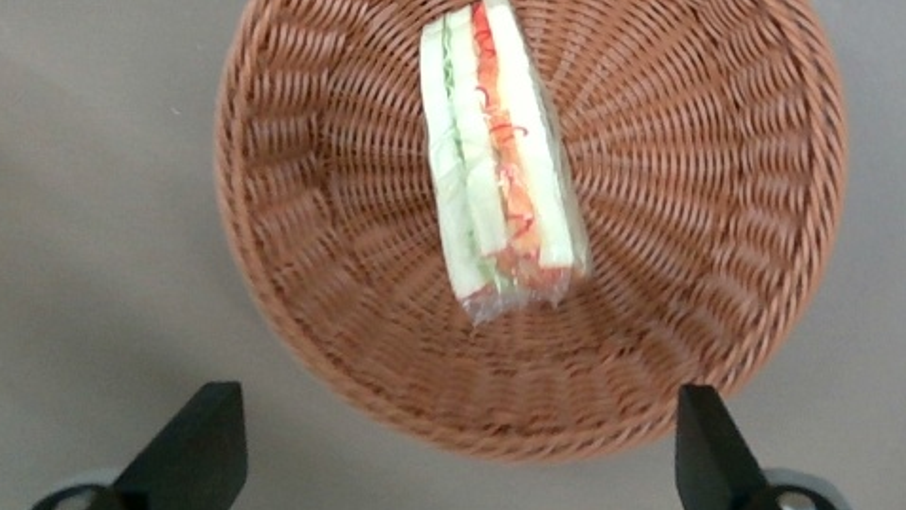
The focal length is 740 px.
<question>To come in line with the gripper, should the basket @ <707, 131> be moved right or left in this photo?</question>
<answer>left</answer>
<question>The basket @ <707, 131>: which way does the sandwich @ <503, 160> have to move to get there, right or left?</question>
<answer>right</answer>
